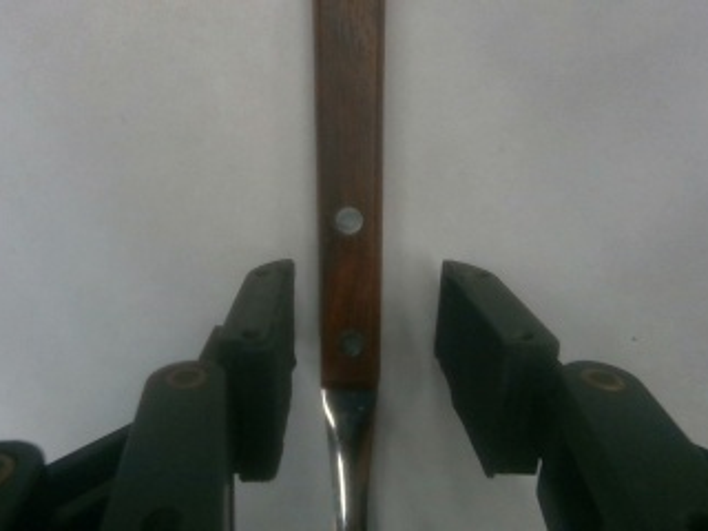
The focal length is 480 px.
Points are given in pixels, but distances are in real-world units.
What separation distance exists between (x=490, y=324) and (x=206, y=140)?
0.081 metres

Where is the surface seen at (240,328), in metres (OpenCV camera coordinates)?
(-0.017, 0.009, 0.071)

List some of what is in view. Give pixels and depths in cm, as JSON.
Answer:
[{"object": "wooden-handled fork", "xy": [350, 222], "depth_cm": 8.8}]

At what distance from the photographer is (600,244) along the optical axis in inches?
4.55

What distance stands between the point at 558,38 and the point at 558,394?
8.8cm

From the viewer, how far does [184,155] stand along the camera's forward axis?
116 mm

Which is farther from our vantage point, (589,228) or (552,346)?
(589,228)

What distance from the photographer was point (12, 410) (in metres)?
0.117

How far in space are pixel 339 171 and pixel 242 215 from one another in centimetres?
3.8

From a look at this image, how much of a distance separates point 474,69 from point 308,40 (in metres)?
0.040

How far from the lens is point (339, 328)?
3.55 inches

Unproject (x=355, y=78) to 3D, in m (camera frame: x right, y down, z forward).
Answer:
(0.000, -0.035, 0.089)

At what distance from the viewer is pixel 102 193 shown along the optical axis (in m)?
0.116

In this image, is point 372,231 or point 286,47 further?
point 286,47

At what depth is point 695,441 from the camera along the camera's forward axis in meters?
0.116

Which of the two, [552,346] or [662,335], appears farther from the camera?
[662,335]

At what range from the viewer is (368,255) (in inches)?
3.48

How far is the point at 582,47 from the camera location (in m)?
0.115
